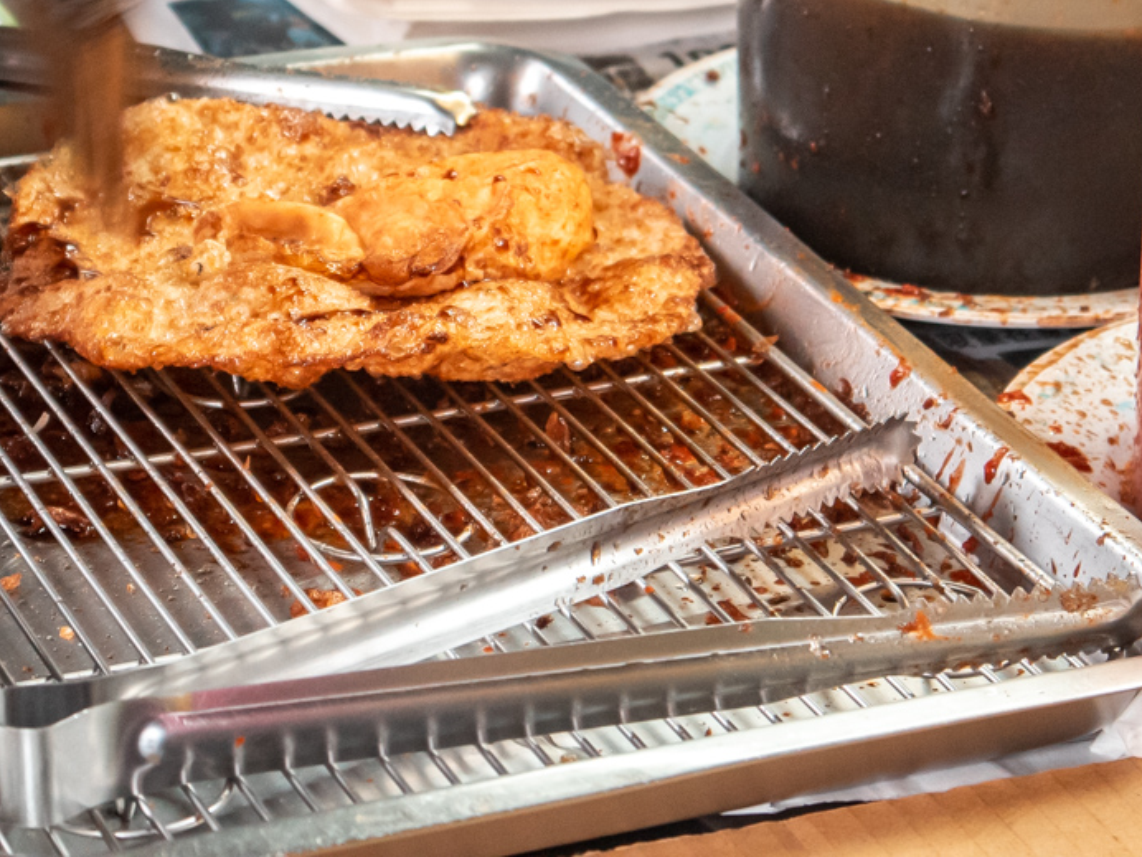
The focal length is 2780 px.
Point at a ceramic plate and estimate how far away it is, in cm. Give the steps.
Location: (717, 144)
Endpoints: (651, 89), (1129, 319)
Size in pixels = √((1129 − 651)² + (319 − 89)²) = 530 px
Actual size ≈ 15.6 cm
Depth = focal length × actual size ÷ size in pixels = 2780 × 15.6 ÷ 530 = 81.8 cm
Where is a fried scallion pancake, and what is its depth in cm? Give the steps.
Location: (349, 250)
Endpoints: (10, 243), (705, 261)
Size in pixels = √((705 − 10)² + (261 − 243)²) = 695 px
Actual size ≈ 17.1 cm
Depth = focal length × actual size ÷ size in pixels = 2780 × 17.1 ÷ 695 = 68.4 cm
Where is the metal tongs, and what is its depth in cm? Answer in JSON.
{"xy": [505, 689], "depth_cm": 54.5}
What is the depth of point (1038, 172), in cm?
71.7
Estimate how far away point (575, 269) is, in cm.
69.4
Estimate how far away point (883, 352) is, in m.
0.66
